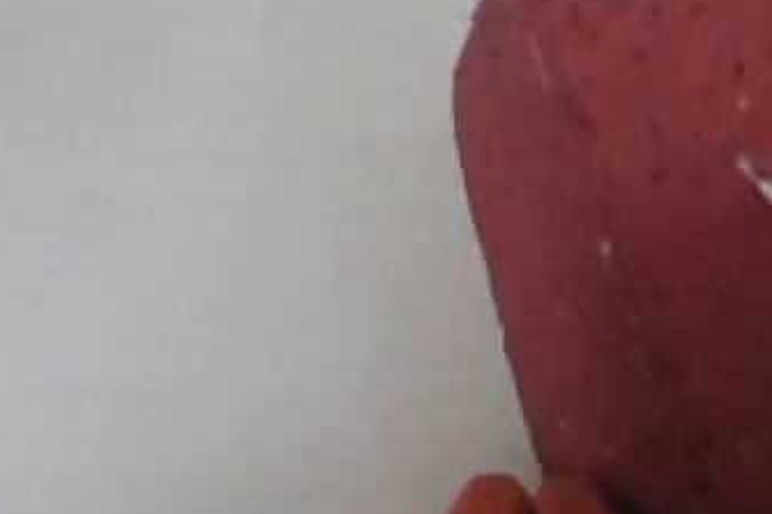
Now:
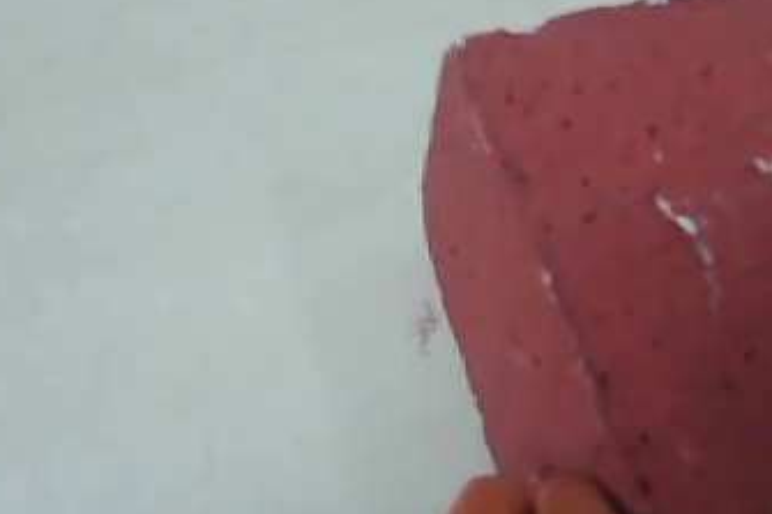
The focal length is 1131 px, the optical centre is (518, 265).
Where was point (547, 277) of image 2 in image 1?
moved
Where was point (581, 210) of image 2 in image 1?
moved
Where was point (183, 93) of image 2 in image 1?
out of view
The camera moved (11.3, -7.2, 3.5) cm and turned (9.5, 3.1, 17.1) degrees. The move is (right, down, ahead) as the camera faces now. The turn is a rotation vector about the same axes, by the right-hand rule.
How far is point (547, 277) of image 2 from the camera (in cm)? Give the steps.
In image 1: it moved, so can't triangulate
Depth ≈ 11.6 cm
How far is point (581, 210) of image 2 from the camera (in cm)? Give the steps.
In image 1: it moved, so can't triangulate
Depth ≈ 11.8 cm
